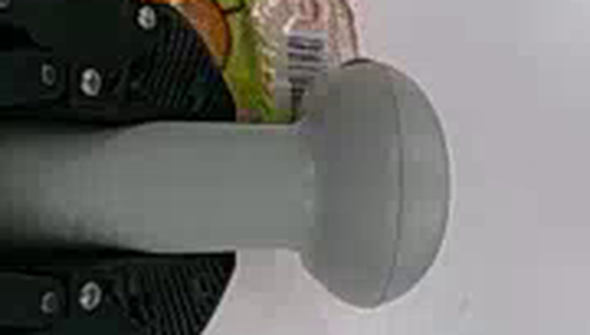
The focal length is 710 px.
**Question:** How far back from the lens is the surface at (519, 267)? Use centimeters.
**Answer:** Around 43.4 cm

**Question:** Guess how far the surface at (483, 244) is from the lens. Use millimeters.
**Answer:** Around 415 mm

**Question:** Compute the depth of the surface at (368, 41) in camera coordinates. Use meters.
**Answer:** Around 0.374 m

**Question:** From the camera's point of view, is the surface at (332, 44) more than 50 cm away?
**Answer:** No

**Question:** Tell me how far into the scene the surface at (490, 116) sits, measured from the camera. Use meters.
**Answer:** Around 0.426 m

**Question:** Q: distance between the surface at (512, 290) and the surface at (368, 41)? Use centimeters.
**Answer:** Around 18.2 cm

